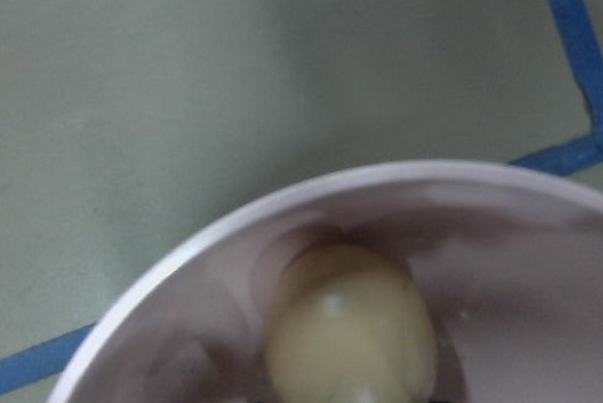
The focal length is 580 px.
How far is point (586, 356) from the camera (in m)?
0.165
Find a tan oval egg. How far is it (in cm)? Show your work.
Pixel: (349, 342)
Edge pixels: (268, 374), (429, 320)
Size in the image = sqrt((429 - 268)^2 + (374 - 320)^2) = 170 px
Real size ≈ 4.3 cm
Depth = focal length * real size / size in the image = 580 * 4.3 / 170 = 14.7 cm
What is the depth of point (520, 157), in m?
0.171
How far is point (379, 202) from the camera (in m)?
0.157
